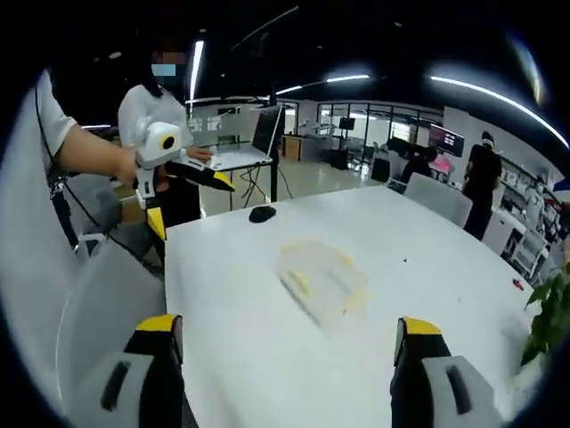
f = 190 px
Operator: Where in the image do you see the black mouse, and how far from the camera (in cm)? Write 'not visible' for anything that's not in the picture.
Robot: x=262, y=214, 61.8 cm
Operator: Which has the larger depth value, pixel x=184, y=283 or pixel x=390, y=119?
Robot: pixel x=390, y=119
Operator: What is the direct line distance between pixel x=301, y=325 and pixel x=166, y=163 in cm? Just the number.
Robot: 38.5
